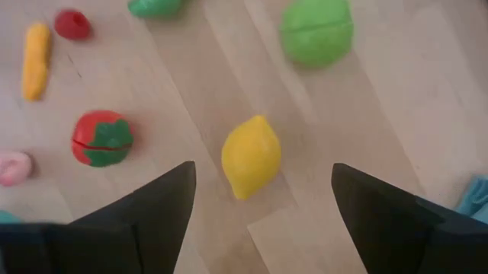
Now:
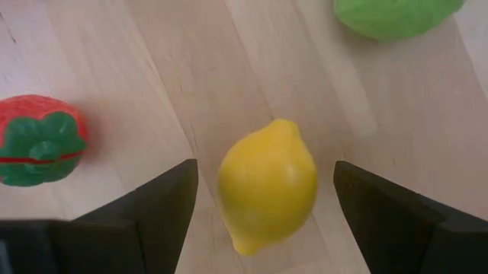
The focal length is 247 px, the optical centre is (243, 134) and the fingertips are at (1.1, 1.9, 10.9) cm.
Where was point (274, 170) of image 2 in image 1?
[255, 146]
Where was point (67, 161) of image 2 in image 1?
[123, 151]
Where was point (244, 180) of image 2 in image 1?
[237, 155]
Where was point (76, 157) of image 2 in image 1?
[128, 148]
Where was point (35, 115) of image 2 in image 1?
[107, 122]
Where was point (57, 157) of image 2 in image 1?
[120, 146]
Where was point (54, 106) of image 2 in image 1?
[117, 116]
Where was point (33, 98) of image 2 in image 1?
[104, 112]
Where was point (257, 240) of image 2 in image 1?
[248, 187]
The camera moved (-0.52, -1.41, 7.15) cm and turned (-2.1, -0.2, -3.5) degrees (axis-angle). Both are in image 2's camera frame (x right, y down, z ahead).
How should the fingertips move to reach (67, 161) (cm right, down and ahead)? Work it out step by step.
In image 1: (123, 151)
Lens distortion: small
With the camera's turn undone = (123, 151) rotated by (2.1, 0.2, 3.5) degrees = (124, 135)
Shift in x = 124 - 67 = 57 px
Pixels from centre = 124 - 243 = -119 px
Depth = (focal length * move right - pixels from centre * move ahead) / shift = (247 * (-0.52) - (-119) * 7.15) / 57 = (-128.44 - (-850.85)) / 57 = 722.41 / 57 = 12.7 cm
Right of the camera ~ -9.2 cm
Down from the camera ~ 1.4 cm
From the fingertips = (right, down, depth) - fingertips = (-9.2, 1.4, 12.7) - (1.1, 1.9, 10.9) = (-10.3, -0.5, 1.8) cm
Would closing now pinch that exact spot? no
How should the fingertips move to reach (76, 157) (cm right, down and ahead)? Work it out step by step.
In image 1: (128, 148)
Lens distortion: small
With the camera's turn undone = (128, 148) rotated by (2.1, 0.2, 3.5) degrees = (129, 132)
Shift in x = 129 - 76 = 53 px
Pixels from centre = 129 - 243 = -114 px
Depth = (focal length * move right - pixels from centre * move ahead) / shift = (247 * (-0.52) - (-114) * 7.15) / 53 = (-128.44 - (-815.1)) / 53 = 686.66 / 53 = 13.0 cm
Right of the camera = (x - centre x) * depth / focal length = (76 - 243) * 13.0 / 247 = -8.8 cm
Down from the camera = (y - centre y) * depth / focal length = (157 - 134) * 13.0 / 247 = 1.2 cm
From the fingertips = (right, down, depth) - fingertips = (-8.8, 1.2, 13.0) - (1.1, 1.9, 10.9) = (-9.9, -0.7, 2.1) cm
Would closing now pinch that exact spot? no
